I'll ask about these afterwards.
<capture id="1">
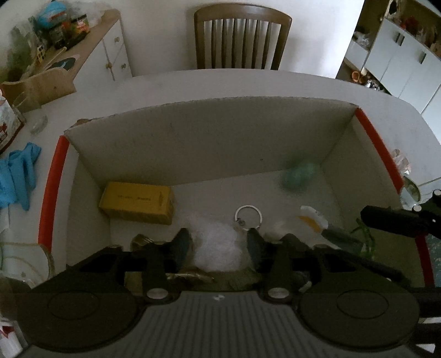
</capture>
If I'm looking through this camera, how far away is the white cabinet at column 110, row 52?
roughly 549 mm
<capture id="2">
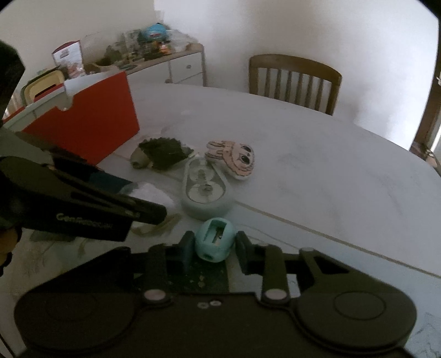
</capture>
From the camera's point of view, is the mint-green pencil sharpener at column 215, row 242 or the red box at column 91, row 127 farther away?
the red box
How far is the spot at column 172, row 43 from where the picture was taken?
roughly 894 mm
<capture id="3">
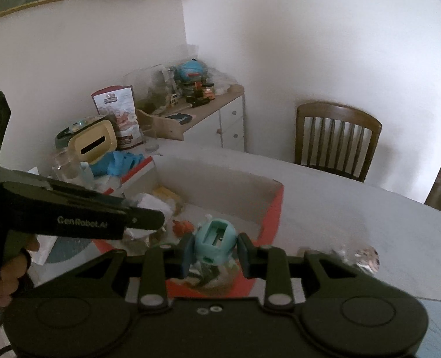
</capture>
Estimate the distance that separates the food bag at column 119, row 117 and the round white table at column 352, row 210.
roughly 734 mm
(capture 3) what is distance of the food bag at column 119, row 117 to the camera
roughly 661 mm
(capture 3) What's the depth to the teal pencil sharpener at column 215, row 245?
roughly 133 mm
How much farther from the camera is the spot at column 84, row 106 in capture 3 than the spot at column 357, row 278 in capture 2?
641 mm
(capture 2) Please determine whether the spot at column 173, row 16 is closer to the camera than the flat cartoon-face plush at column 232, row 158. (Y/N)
N
